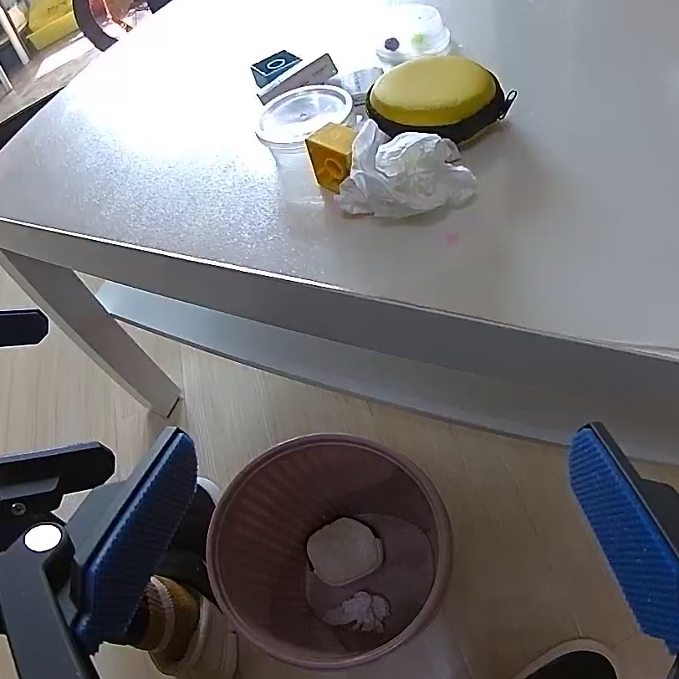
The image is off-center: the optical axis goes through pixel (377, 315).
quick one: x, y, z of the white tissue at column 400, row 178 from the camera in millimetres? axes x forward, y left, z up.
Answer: (230, -10, 54)
